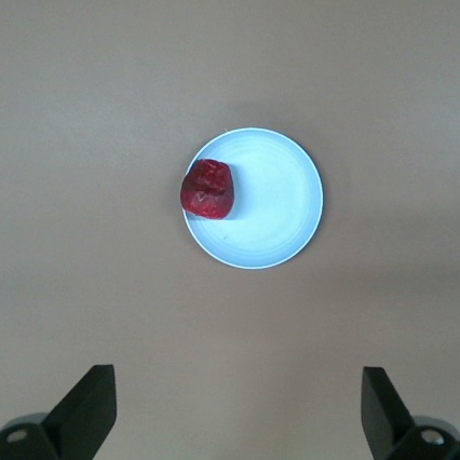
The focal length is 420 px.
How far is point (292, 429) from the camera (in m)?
0.663
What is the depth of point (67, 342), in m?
0.651
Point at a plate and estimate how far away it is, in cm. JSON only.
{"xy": [272, 202], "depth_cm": 60.3}
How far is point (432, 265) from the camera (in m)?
0.617
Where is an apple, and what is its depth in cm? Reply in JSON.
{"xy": [206, 189], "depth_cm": 54.4}
